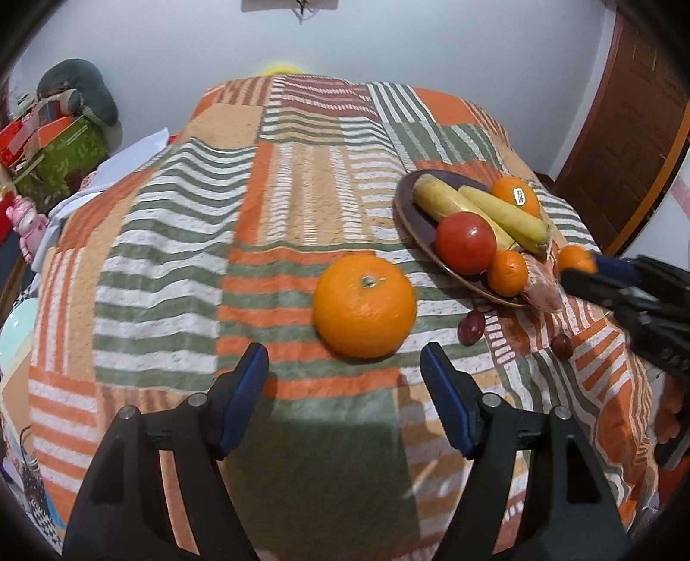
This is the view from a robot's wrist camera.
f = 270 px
the large orange, width
Say it as you would aloud. Six centimetres.
Which lies at a shorter distance from the camera: the plate or the red tomato? The red tomato.
Of the large orange and the pink wrapper, which sits deeper in the scene? The pink wrapper.
